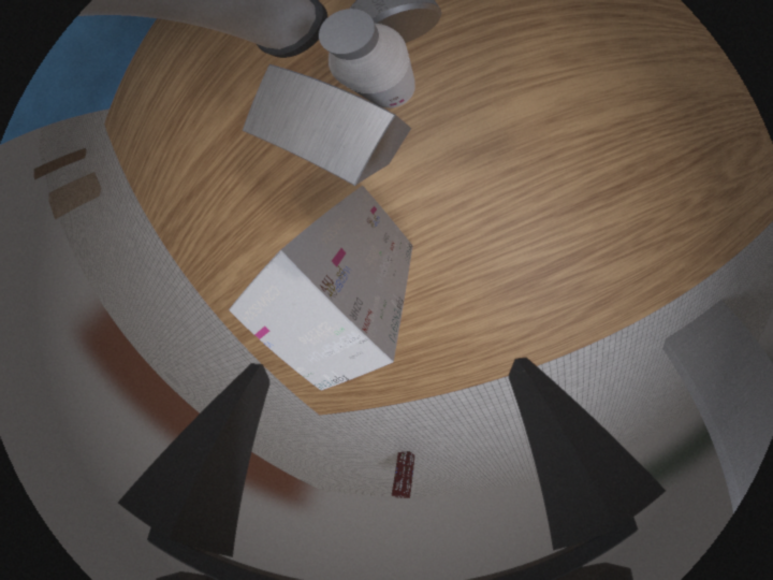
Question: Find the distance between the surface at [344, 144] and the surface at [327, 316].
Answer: 10 cm.

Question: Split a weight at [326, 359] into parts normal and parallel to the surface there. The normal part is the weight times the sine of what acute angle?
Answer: 90 deg.

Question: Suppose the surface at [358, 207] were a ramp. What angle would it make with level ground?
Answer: 90 deg.

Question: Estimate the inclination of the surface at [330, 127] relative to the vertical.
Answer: 90 deg.

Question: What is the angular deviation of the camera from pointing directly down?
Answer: 34 deg.

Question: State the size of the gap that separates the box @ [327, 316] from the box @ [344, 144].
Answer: 4 cm.

